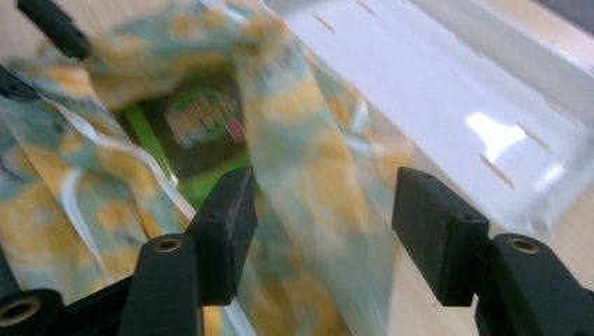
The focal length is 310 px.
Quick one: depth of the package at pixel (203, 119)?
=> Its depth is about 9.4 inches.
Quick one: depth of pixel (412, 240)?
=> Its depth is about 3.5 inches.
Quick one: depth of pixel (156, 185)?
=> Its depth is about 7.3 inches.
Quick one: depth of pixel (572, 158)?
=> Its depth is about 10.8 inches.
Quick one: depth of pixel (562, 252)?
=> Its depth is about 9.1 inches.
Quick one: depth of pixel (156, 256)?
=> Its depth is about 2.4 inches.
